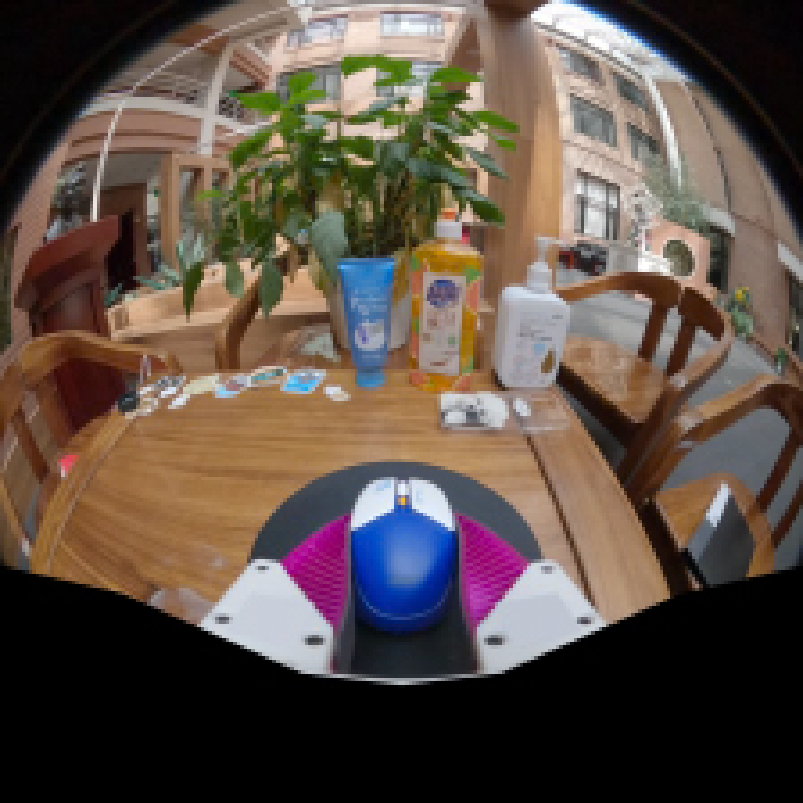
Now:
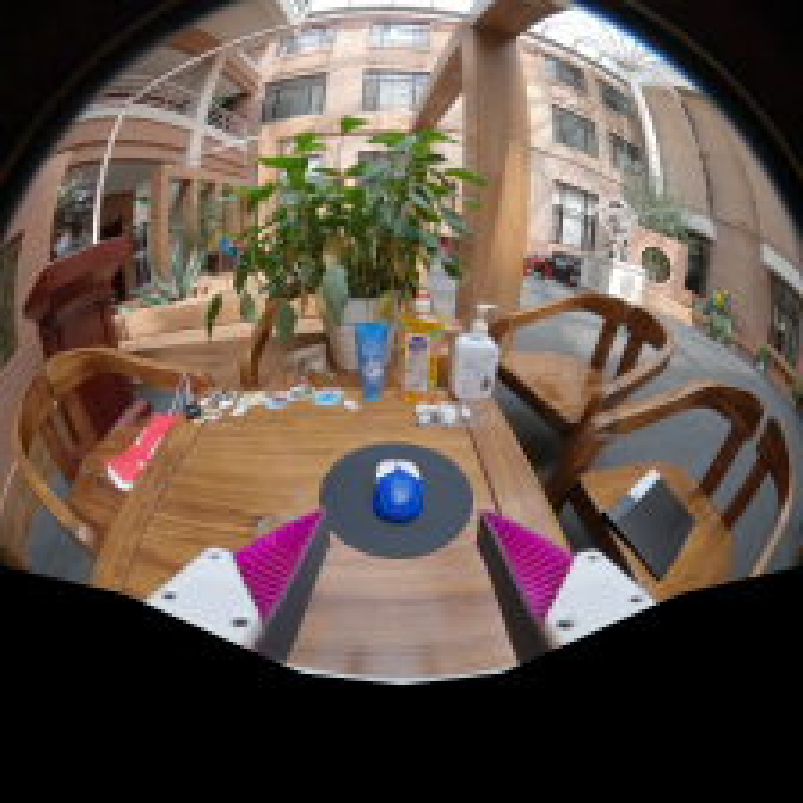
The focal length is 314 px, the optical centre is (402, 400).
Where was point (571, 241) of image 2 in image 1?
[594, 232]
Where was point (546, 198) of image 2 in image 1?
[568, 188]
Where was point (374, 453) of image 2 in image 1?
[361, 482]
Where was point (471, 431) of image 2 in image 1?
[532, 442]
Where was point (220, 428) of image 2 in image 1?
[149, 426]
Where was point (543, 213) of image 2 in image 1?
[565, 202]
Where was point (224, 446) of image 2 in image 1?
[144, 454]
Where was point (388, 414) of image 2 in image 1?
[395, 408]
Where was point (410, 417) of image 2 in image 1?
[430, 415]
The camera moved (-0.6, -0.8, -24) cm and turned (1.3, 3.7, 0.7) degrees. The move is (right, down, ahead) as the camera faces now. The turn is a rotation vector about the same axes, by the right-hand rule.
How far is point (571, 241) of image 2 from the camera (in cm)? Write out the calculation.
Match in image 1: (594, 232)
Lens distortion: too large to triangulate
Depth ≈ 563.8 cm
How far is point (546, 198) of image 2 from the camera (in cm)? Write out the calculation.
Match in image 1: (568, 188)
Lens distortion: too large to triangulate
Depth ≈ 520.1 cm
